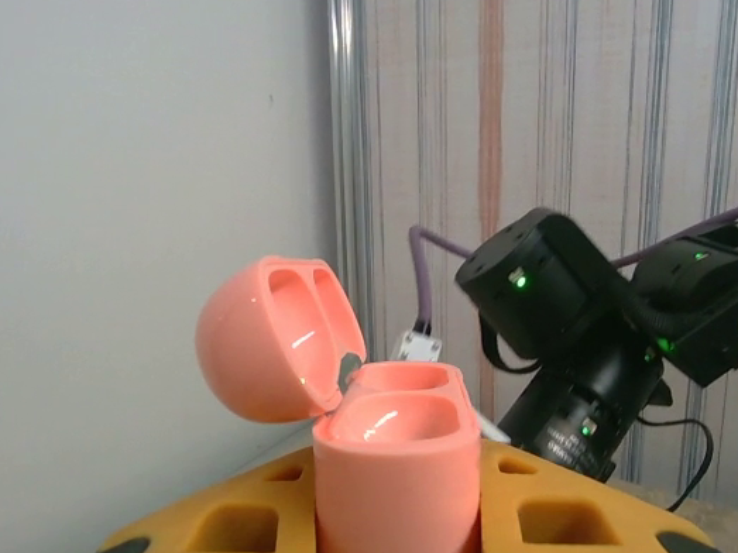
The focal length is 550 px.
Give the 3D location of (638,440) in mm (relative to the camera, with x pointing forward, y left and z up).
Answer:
(766, -384, -234)

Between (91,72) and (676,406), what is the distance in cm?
84.9

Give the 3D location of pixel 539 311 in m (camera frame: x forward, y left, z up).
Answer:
(0.280, -0.088, -0.018)

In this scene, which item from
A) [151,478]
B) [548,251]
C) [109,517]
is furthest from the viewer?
[151,478]

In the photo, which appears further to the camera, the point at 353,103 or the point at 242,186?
the point at 353,103

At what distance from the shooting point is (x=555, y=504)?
0.067m

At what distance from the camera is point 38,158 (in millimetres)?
602

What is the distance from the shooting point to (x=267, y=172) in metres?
0.881

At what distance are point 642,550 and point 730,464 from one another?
2.689 feet

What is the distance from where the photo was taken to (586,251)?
0.280 metres

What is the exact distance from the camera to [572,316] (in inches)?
11.06

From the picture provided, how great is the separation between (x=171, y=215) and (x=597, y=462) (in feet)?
2.074

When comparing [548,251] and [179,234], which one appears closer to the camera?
[548,251]

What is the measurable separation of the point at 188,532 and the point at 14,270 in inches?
25.31

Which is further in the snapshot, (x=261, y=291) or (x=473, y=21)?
(x=473, y=21)

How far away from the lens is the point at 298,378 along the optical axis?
0.064m

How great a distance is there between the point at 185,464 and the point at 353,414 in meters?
0.835

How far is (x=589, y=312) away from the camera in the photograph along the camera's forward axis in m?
0.285

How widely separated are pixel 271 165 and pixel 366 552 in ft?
2.833

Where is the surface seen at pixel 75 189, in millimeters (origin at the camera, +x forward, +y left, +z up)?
(638, 335, 99)

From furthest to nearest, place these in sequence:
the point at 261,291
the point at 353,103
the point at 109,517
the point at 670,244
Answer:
the point at 353,103 → the point at 109,517 → the point at 670,244 → the point at 261,291

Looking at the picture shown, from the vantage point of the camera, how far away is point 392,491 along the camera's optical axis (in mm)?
59

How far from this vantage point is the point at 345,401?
72 mm
